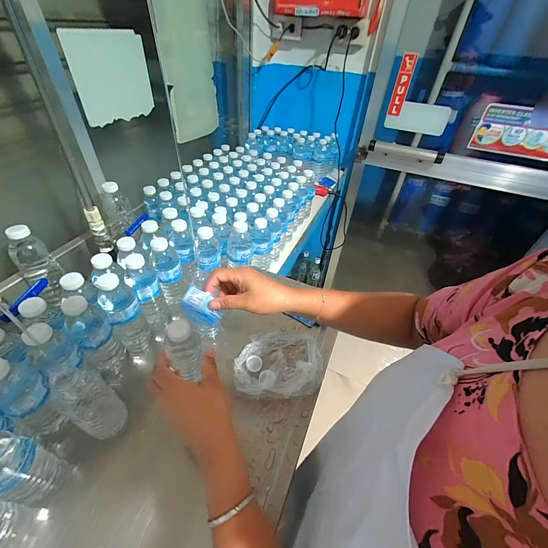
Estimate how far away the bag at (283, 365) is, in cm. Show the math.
Opposite edges: (233, 365), (322, 365)
Actual size ≈ 17.8 cm
Apparent size = 322 − 233 = 89 px
Focal length ≈ 270 px
Distance from the camera = focal length × actual size / apparent size = 270 × 17.8 / 89 = 54.0 cm
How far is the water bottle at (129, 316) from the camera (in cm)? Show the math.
Opposite edges: (103, 274), (153, 365)
Actual size ≈ 20.1 cm
Apparent size = √((153 − 103)² + (365 − 274)²) = 104 px
Distance from the camera = focal length × actual size / apparent size = 270 × 20.1 / 104 = 52.2 cm
